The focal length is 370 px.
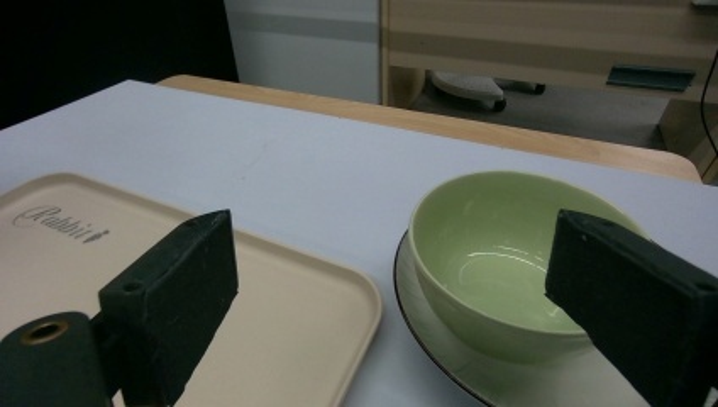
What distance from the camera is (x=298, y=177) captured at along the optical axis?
363mm

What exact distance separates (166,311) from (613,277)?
0.087 meters

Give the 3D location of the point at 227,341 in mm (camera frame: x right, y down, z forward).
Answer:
(-79, 83, 222)

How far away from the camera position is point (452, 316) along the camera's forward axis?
173mm

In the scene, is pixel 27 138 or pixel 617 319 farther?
pixel 27 138

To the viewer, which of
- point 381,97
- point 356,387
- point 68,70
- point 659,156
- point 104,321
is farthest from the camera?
point 381,97

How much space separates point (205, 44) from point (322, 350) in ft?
4.906

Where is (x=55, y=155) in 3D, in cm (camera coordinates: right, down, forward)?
(-34.6, -5.6, 41.7)

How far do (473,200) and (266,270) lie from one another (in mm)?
152

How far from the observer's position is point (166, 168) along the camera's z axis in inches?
15.12

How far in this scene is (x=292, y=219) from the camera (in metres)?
0.312

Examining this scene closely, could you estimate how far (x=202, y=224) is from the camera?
0.280ft

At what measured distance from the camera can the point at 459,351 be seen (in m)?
0.199

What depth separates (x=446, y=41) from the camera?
1.254m

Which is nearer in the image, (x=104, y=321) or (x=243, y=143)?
(x=104, y=321)

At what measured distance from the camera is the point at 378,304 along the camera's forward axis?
0.743 feet

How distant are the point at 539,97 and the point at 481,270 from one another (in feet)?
5.828

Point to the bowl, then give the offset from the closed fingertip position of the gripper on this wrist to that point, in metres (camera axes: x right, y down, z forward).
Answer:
(498,255), offset (0.086, 0.026, 0.133)
